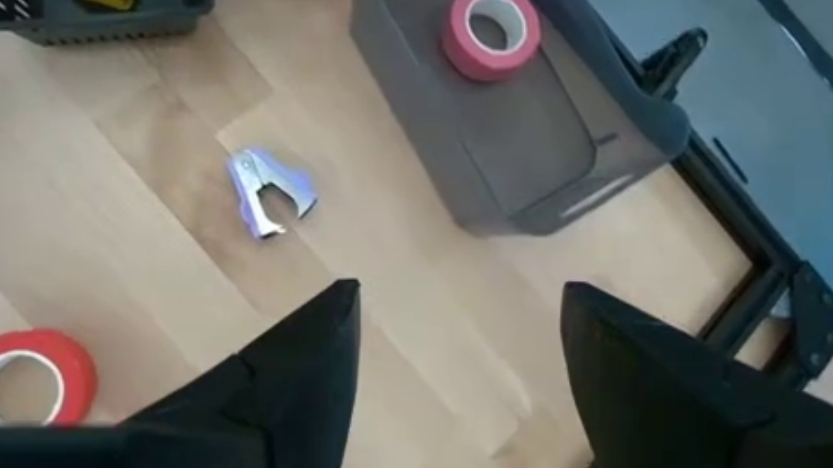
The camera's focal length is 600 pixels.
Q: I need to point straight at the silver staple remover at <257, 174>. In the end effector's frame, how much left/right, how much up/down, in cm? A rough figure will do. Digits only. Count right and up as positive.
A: [-10, -5]
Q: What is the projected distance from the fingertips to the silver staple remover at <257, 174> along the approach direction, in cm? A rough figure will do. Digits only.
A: 24
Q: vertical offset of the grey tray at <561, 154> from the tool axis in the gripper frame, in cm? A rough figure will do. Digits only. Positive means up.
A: -6
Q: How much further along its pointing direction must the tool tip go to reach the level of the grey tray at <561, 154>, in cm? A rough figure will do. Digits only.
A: 31
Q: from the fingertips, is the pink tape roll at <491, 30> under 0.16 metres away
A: No.
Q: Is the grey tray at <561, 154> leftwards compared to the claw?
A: No.
